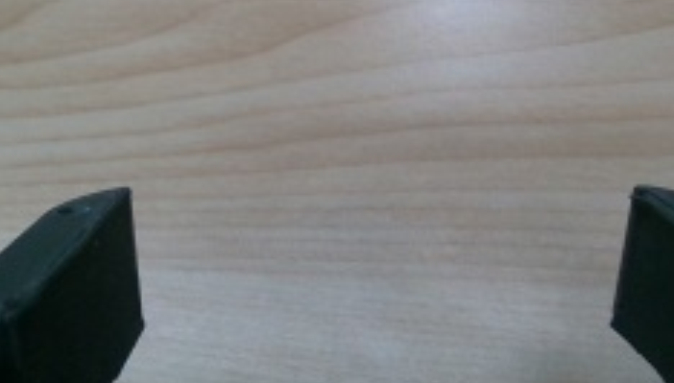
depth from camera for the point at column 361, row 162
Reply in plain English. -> Depth: 14.7 centimetres.
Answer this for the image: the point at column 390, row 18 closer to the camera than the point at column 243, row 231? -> No
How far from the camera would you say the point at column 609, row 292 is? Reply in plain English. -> The camera is 12.6 centimetres from the point at column 609, row 292.
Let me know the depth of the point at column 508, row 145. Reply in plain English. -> Estimated at 14.7 centimetres.
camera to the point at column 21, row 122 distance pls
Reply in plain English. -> Somewhere near 16.2 centimetres.
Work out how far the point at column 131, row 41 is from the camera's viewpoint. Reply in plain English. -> Roughly 17.5 centimetres.
